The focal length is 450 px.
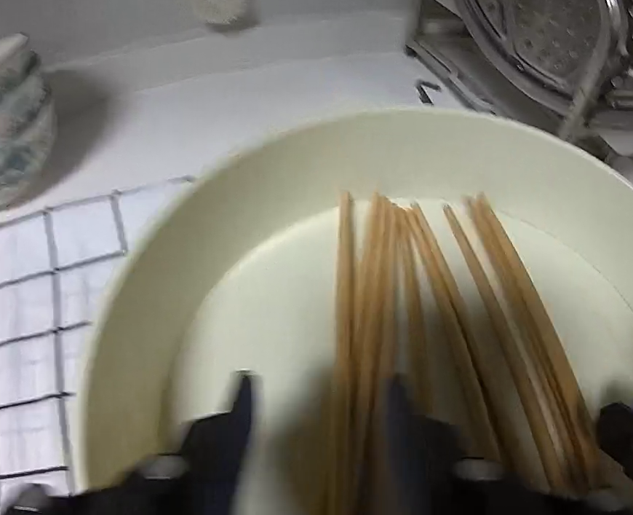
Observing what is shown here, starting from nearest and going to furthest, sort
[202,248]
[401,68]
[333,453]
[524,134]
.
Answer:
[333,453], [202,248], [524,134], [401,68]

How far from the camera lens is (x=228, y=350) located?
7.70 inches

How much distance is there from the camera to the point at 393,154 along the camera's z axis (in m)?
0.233

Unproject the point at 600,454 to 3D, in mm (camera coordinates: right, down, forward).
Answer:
(133, 91, 163)

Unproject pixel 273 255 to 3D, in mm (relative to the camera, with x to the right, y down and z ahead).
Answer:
(-22, -1, 228)

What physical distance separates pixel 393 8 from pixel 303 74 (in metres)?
0.122

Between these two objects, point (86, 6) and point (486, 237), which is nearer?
point (486, 237)

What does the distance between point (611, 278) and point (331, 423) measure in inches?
7.37

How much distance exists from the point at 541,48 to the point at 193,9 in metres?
0.283

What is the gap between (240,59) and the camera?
15.04 inches

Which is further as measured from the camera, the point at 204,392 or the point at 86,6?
the point at 86,6

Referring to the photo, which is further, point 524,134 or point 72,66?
point 72,66

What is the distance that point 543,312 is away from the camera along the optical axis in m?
0.210

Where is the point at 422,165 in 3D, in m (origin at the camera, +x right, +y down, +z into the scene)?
(0.059, -0.051, 0.240)

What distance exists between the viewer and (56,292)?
0.232 metres

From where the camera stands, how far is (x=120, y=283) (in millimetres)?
147

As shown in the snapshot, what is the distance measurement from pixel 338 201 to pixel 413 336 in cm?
8.6

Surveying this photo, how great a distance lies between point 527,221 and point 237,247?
0.561 feet

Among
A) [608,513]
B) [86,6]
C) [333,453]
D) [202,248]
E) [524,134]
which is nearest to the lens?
[608,513]

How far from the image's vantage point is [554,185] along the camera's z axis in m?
0.228

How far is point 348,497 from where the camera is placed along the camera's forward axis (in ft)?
0.516

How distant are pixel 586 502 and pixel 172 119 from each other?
0.362m

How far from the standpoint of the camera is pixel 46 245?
24.0 cm
